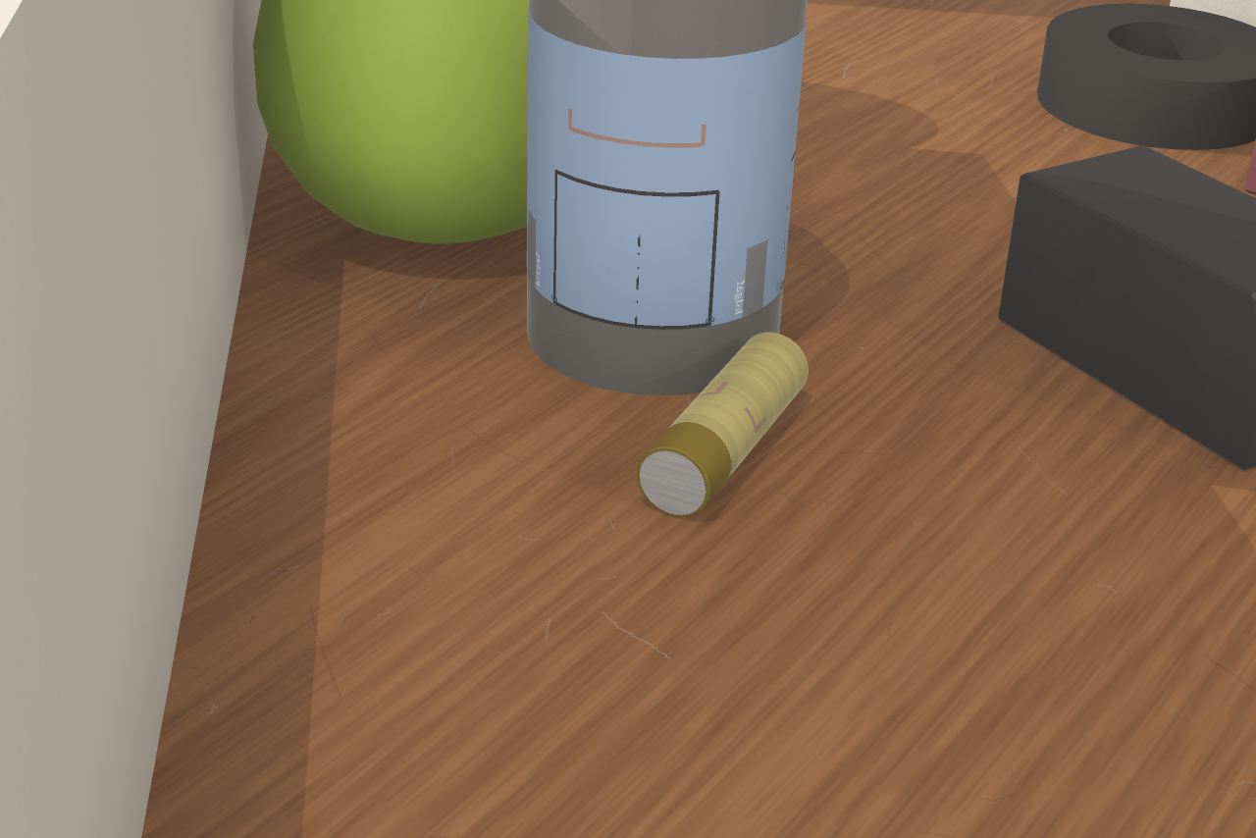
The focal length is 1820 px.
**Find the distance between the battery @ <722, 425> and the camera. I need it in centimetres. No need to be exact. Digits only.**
33

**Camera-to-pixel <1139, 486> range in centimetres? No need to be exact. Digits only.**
34

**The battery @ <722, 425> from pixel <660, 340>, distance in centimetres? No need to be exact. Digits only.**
3

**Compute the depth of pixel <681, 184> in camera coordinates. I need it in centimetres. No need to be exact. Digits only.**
34

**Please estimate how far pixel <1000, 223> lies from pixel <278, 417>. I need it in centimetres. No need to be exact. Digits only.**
19

